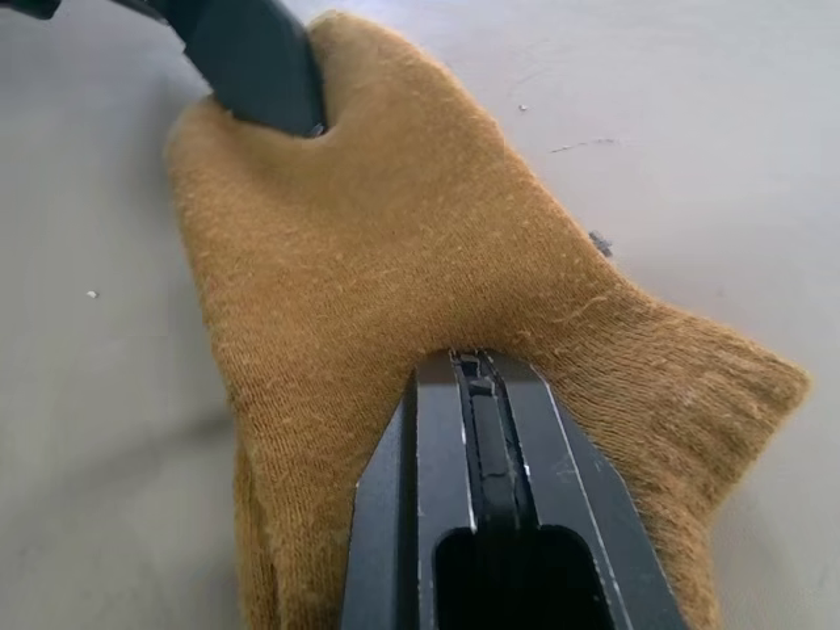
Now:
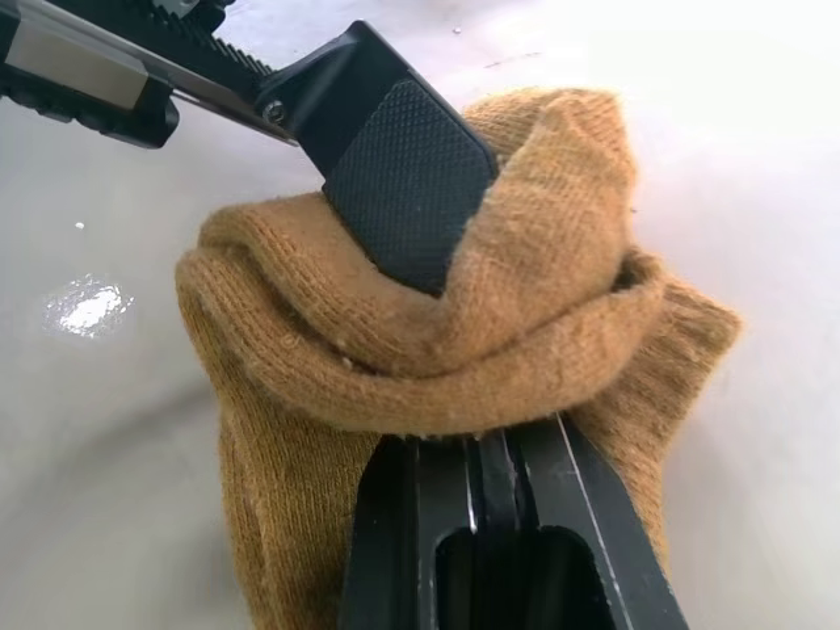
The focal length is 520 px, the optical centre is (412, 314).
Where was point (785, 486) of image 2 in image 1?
out of view
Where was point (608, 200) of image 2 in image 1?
moved
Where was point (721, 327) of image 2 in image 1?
moved
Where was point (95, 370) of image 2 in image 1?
[98, 427]
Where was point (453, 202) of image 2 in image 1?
moved
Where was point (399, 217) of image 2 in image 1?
moved
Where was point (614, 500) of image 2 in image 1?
on the gripper
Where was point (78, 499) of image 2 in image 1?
[56, 582]
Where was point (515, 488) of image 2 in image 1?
on the gripper
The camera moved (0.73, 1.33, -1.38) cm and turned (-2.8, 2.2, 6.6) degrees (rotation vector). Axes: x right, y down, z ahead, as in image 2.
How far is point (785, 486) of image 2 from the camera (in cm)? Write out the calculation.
Match in image 1: out of view, so can't triangulate
Estimated depth ≈ 9.8 cm
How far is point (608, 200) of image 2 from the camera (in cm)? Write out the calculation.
Match in image 1: it moved, so can't triangulate
Estimated depth ≈ 6.8 cm
